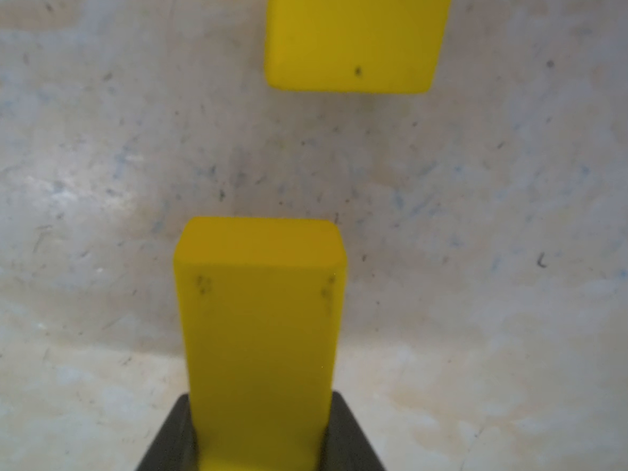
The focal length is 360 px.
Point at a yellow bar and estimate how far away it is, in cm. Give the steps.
Location: (271, 379)
Edge pixels: (186, 356), (334, 356)
Size in pixels = 334 - 186 = 148 px
Actual size ≈ 2.8 cm
Distance from the camera = focal length · actual size / size in pixels = 360 · 2.8 / 148 = 6.8 cm
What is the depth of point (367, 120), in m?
0.078
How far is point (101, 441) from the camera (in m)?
0.116
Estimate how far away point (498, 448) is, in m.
0.135
